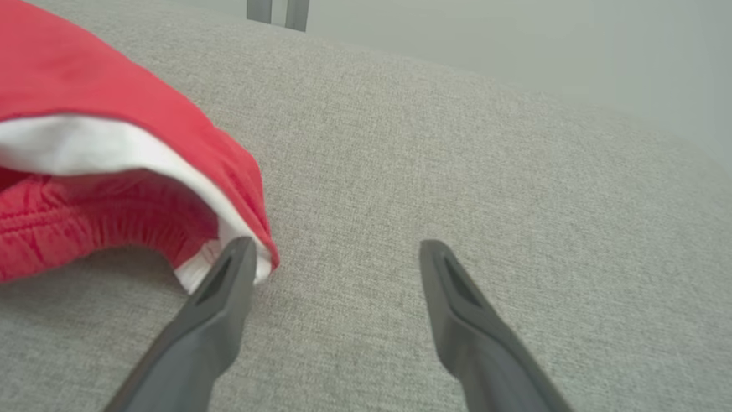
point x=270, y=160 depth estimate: 0.20 metres
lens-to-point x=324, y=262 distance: 0.17 metres
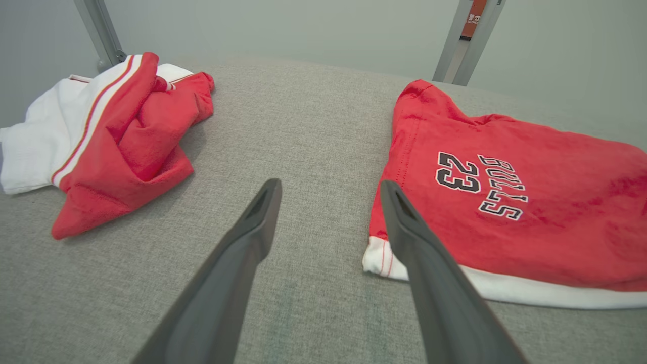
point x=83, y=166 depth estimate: 0.15 metres
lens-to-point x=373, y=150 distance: 0.23 metres
